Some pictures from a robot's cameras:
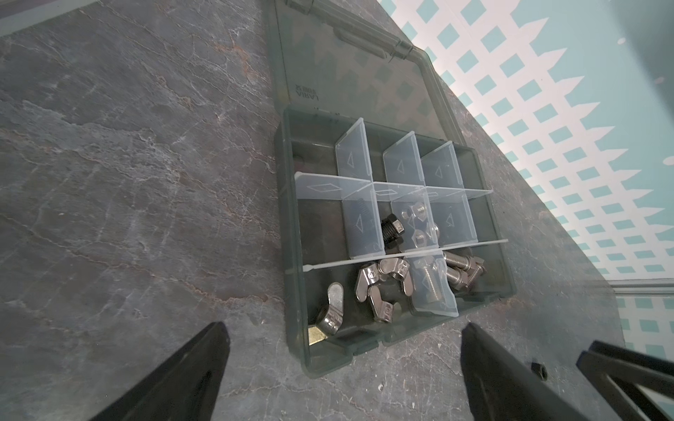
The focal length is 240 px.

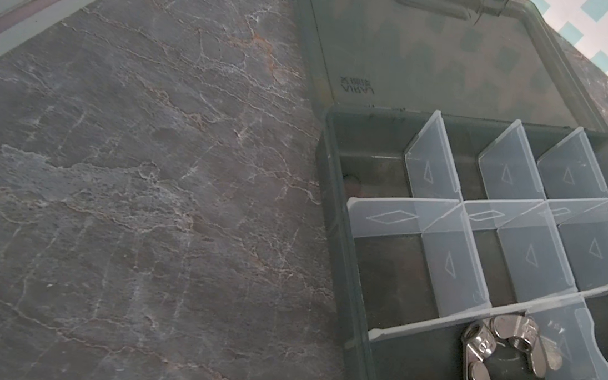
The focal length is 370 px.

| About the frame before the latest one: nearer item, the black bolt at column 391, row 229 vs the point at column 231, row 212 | the point at column 231, row 212 |
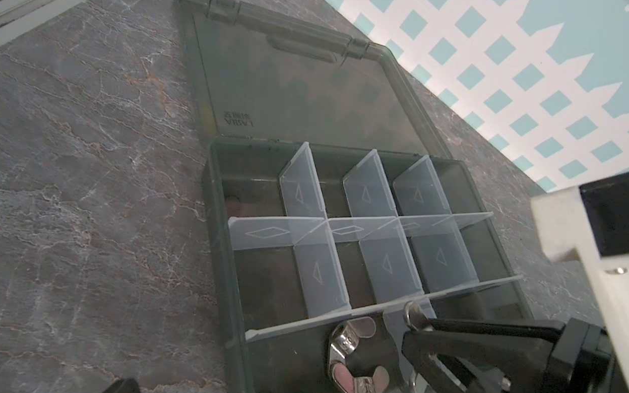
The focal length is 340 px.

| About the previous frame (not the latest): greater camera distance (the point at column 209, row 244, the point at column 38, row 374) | the point at column 209, row 244 |
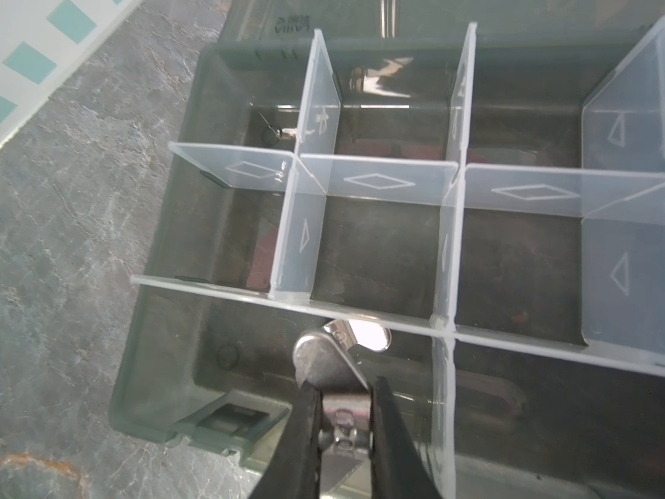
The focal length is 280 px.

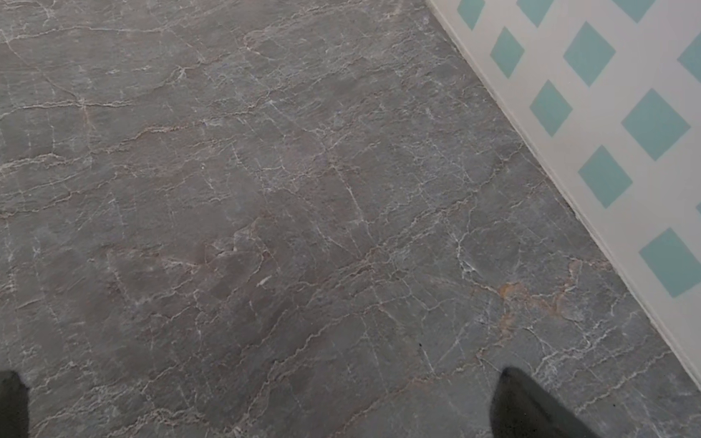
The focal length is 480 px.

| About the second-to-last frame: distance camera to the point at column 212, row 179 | 7.1 inches |
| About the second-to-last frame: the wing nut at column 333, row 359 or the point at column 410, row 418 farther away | the point at column 410, row 418 |
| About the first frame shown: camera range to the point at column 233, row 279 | 7.4 inches |
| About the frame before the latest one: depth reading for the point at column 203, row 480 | 6.9 inches |
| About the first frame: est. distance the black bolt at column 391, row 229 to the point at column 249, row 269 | 5.7 inches |
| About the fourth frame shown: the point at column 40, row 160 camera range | 10.0 inches |
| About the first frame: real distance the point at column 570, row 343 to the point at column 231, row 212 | 25.1 inches |
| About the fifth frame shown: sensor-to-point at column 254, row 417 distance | 8.6 inches |
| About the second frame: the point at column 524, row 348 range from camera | 9.0 inches |
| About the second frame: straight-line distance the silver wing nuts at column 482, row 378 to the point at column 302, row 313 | 4.7 inches |
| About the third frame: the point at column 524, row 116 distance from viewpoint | 22.5 inches |
